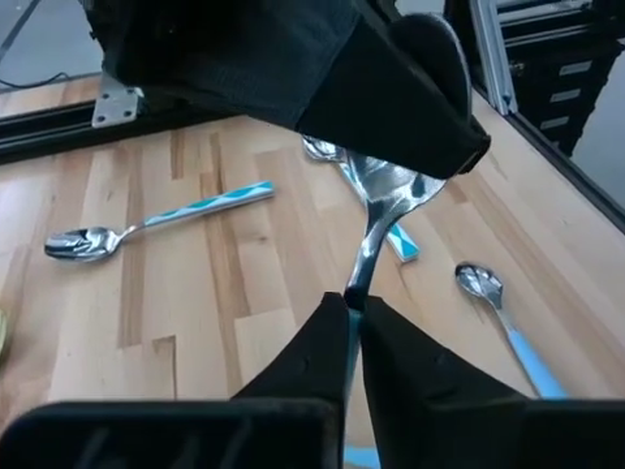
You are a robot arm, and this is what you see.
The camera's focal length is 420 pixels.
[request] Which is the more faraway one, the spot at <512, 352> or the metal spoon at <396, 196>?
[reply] The spot at <512, 352>
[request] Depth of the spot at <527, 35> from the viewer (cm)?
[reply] 53.9 cm
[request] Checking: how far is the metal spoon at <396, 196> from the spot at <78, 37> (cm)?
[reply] 340.0 cm
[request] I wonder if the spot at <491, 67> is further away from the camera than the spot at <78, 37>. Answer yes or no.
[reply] No
